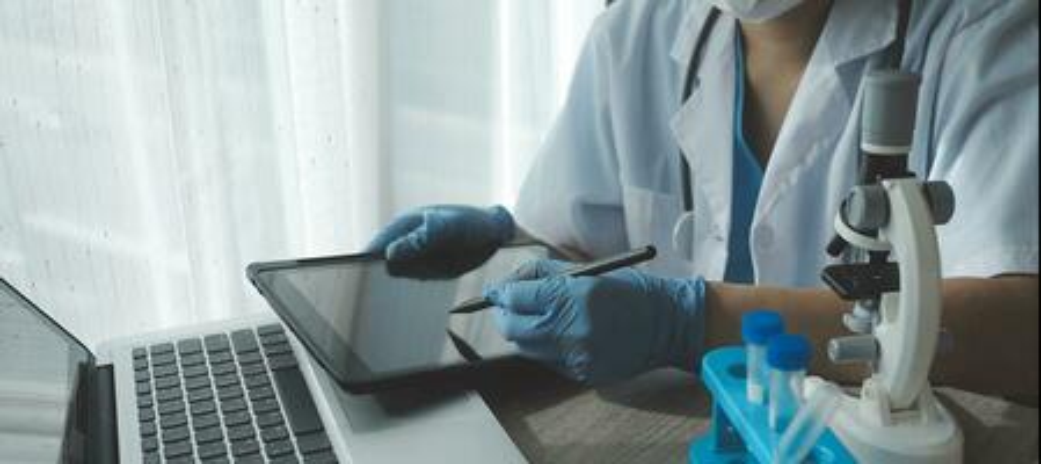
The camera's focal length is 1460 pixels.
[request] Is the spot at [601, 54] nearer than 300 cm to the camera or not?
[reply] Yes
